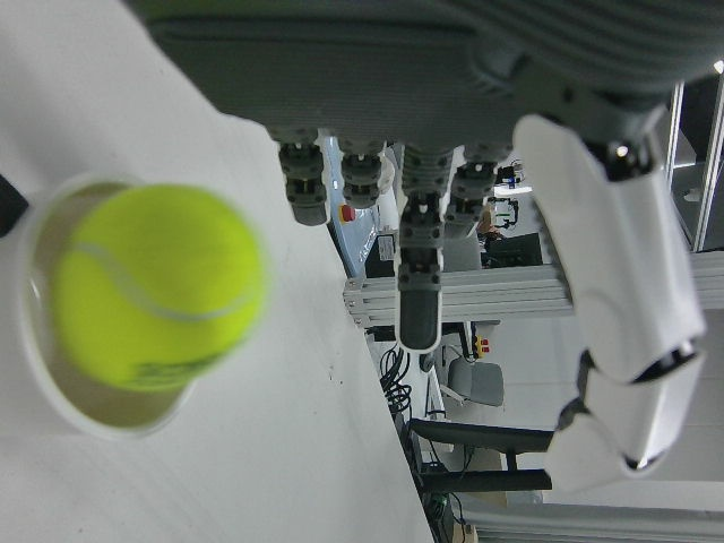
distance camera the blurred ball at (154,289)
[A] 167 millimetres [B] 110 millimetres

A

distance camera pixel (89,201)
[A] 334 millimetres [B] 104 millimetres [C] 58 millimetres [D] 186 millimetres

D

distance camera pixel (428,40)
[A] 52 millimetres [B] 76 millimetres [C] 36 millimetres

B

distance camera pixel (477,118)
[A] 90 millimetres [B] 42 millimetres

A

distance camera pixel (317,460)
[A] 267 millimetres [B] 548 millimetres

B

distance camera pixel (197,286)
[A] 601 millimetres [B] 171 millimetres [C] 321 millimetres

B

